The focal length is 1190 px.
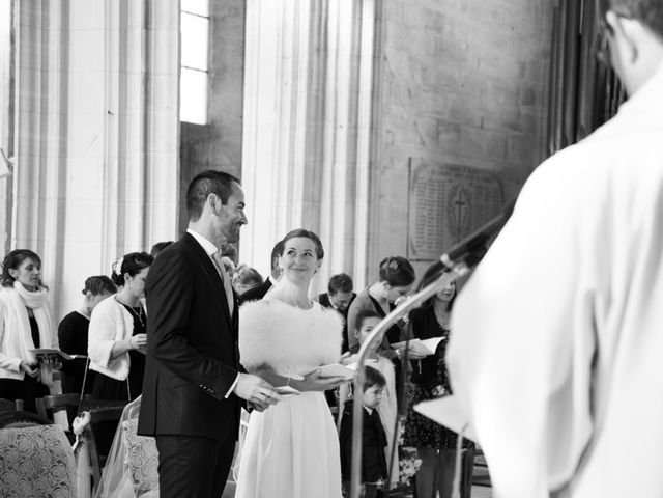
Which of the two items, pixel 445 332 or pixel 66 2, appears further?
pixel 66 2

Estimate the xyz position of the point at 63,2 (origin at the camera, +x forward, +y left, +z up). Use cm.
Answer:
(878, 198, 182)

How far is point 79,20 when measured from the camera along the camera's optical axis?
8852 mm

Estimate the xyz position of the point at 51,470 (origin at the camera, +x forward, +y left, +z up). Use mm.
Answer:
(3311, 782, -617)

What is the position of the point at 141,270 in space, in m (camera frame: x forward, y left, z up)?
(6.81, 1.09, -0.12)

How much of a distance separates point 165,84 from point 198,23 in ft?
17.3

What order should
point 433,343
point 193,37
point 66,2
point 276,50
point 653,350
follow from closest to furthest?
point 653,350, point 433,343, point 66,2, point 276,50, point 193,37

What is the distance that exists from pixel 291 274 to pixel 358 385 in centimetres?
343

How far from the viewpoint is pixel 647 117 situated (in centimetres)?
173

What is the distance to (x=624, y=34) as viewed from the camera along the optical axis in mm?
1753

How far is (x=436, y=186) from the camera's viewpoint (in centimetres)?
1341

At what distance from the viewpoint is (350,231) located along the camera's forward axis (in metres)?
11.9

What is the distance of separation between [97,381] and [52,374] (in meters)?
1.13

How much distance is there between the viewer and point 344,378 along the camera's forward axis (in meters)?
5.19

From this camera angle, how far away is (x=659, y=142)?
1676 millimetres

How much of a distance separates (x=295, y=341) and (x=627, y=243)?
3900 mm

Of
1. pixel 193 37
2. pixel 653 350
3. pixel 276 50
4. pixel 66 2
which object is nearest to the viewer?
pixel 653 350

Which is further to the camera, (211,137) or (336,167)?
(211,137)

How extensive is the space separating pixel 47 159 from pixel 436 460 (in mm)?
3647

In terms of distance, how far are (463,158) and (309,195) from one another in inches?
117

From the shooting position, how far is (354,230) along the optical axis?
39.1 ft

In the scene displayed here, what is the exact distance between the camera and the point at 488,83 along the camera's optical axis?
1412cm

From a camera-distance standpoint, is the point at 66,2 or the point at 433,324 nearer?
the point at 433,324
